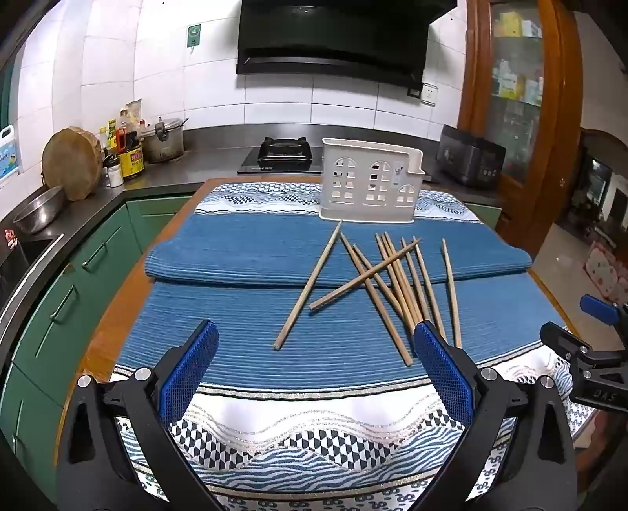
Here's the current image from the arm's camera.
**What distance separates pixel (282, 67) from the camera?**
845 mm

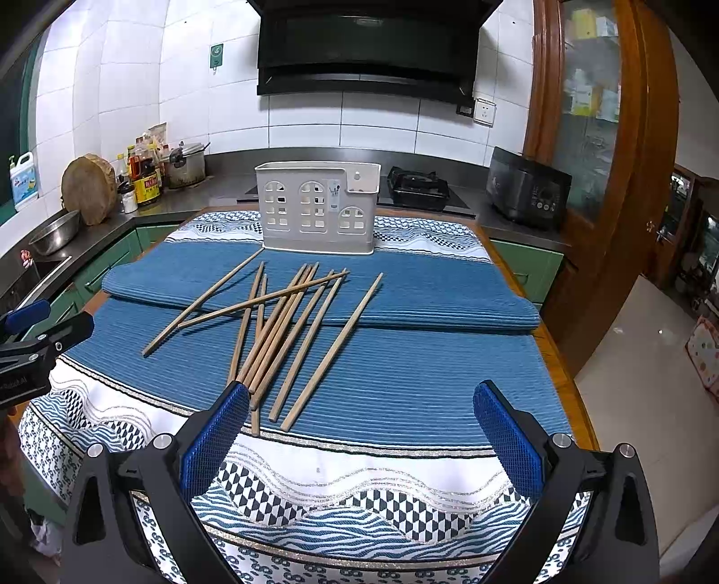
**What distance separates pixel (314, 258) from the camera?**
435 mm

